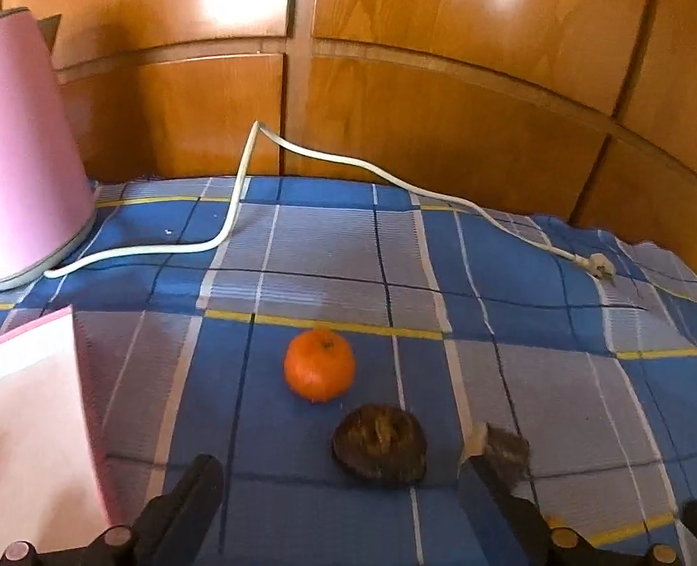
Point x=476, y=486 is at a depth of 0.088 metres.
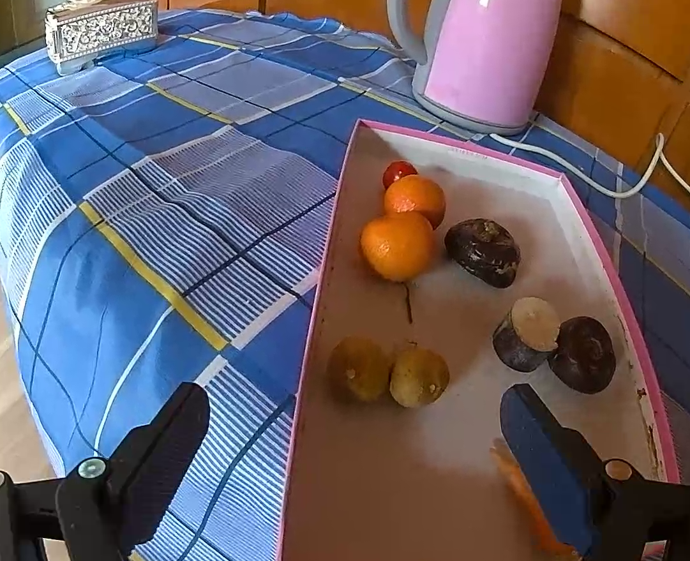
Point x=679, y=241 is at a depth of 0.348 metres.
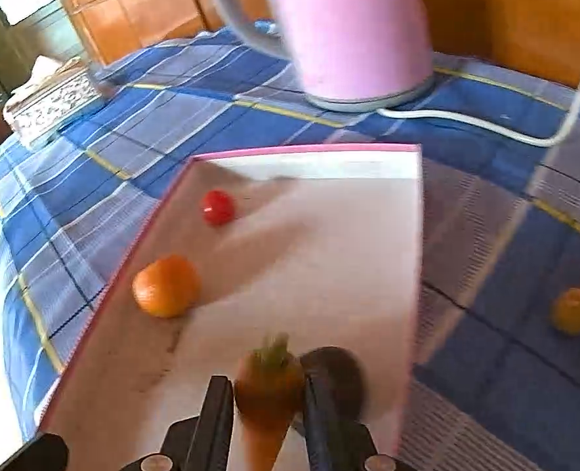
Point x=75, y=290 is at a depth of 0.299 metres.
